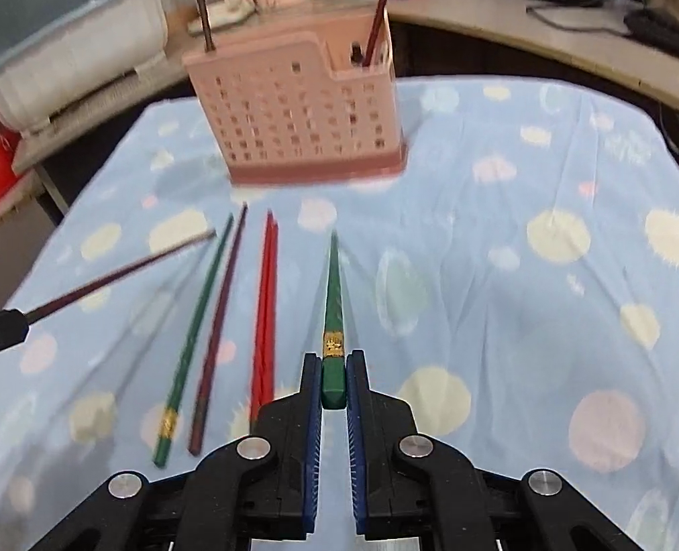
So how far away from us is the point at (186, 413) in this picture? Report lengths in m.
Around 0.251 meters.
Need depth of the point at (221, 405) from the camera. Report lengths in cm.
Close to 25.2 centimeters.
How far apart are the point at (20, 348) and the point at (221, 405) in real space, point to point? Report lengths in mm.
Looks like 244 millimeters.
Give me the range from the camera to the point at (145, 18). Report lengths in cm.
The point at (145, 18) sits about 60.8 centimeters away.
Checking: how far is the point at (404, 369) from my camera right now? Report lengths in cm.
Close to 24.6 centimeters.
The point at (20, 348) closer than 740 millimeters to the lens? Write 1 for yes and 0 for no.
1
